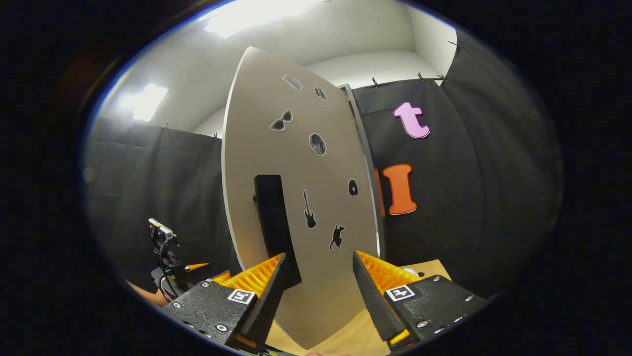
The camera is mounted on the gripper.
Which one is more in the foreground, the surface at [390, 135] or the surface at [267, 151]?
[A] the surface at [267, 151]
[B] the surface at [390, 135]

A

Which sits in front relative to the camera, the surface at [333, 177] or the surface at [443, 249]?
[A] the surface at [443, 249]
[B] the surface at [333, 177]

B

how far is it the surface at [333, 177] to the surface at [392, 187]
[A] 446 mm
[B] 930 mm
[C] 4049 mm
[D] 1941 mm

A

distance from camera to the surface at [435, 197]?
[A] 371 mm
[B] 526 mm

B

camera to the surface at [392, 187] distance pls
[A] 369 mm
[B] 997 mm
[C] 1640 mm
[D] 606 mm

D

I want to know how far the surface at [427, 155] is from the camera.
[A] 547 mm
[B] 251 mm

A

